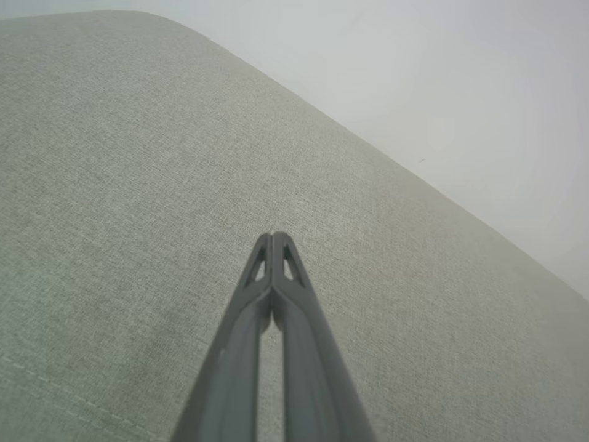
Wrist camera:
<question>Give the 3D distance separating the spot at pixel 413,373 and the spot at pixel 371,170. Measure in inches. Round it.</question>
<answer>10 inches</answer>
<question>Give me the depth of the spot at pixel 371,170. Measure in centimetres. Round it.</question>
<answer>39 centimetres</answer>
